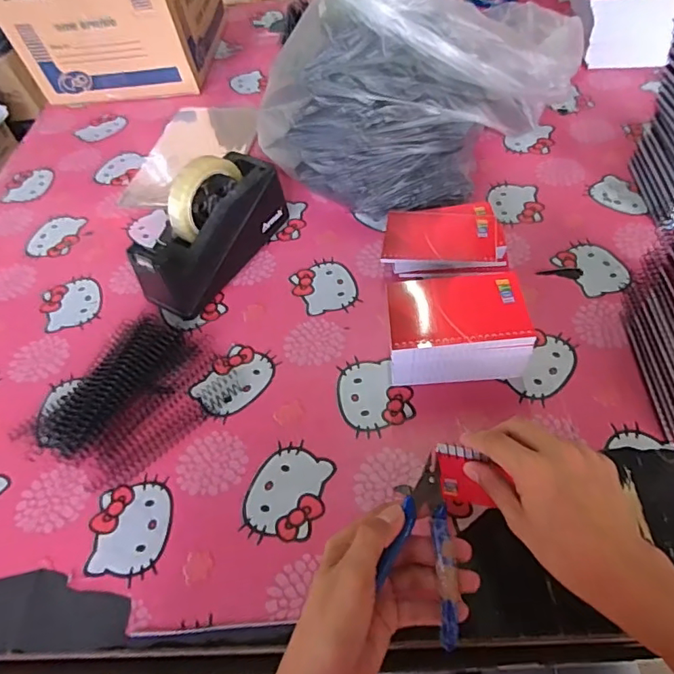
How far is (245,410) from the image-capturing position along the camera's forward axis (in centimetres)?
55.7

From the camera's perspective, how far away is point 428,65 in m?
0.581

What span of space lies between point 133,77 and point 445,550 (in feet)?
3.083

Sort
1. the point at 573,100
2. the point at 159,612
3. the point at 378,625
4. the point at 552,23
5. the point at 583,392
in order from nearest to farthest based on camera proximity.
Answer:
the point at 378,625, the point at 159,612, the point at 583,392, the point at 552,23, the point at 573,100

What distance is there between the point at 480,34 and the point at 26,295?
650mm

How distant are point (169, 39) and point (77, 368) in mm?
594

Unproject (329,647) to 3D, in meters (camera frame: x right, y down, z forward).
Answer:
(-0.003, 0.184, 0.331)

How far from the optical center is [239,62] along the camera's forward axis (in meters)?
1.006

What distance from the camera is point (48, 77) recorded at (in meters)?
0.946

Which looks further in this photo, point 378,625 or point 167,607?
point 167,607

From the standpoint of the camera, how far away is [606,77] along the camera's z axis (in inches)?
32.00

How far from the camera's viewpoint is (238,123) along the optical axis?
1.045 m

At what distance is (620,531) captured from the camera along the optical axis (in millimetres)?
326

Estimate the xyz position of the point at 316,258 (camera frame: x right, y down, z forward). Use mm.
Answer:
(-23, -103, 664)

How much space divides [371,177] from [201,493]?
40.8cm

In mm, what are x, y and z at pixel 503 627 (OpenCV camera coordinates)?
(131, 223, 414)

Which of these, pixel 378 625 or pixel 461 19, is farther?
pixel 461 19

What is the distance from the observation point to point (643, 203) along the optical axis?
642 millimetres

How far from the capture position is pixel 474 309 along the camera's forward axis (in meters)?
0.489

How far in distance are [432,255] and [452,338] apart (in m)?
0.147

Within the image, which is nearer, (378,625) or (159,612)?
(378,625)

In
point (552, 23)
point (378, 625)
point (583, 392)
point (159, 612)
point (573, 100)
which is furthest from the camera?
point (573, 100)

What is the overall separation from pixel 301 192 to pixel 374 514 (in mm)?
493
